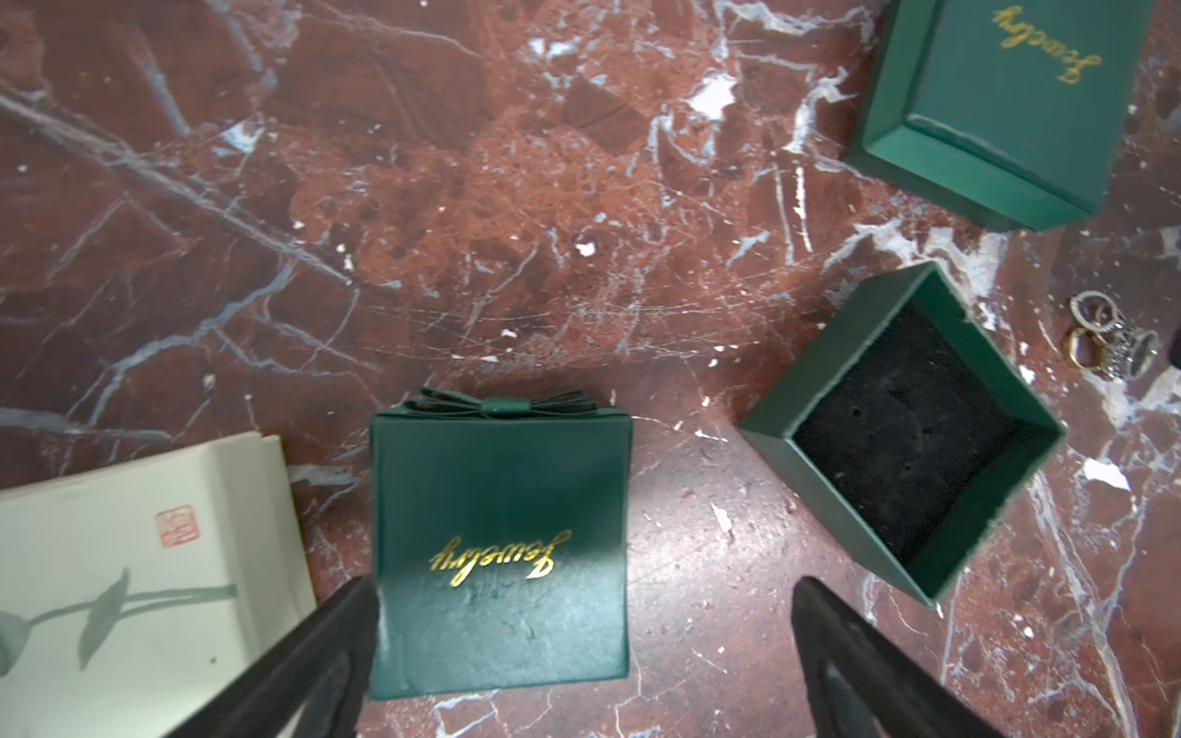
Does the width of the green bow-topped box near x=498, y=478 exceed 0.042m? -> Yes.
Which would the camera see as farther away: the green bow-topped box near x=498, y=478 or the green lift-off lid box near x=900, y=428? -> The green lift-off lid box.
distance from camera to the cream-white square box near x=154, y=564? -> 10.5cm.
